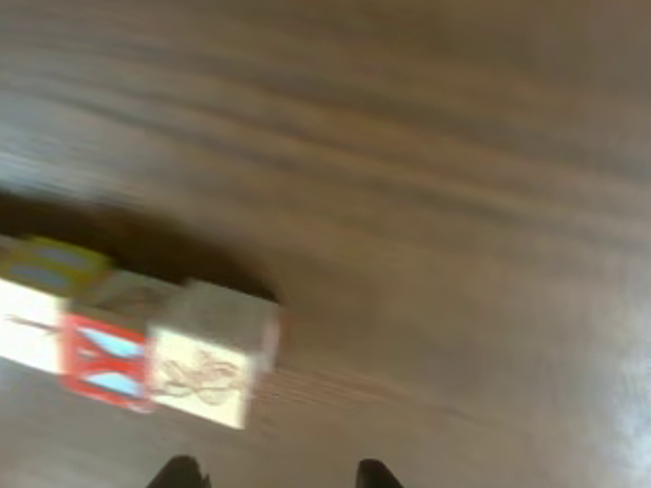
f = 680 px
What distance separates the spot at x=325, y=378 from the camera (metres)? 0.225
how far away is the spot at x=126, y=453 from the spot at x=461, y=325
Report lengths in metres. 0.145
How far does the camera sit from the spot at x=419, y=300 (metres)? 0.205
Depth-wise, how much farther is the spot at x=126, y=453 than the spot at x=128, y=264 (metres)? 0.039
Can you tell how far the spot at x=338, y=95 is from the camera (metres)? 0.185
how far away is the spot at x=5, y=95 from the camera in this shot
Report lengths in metres. 0.208
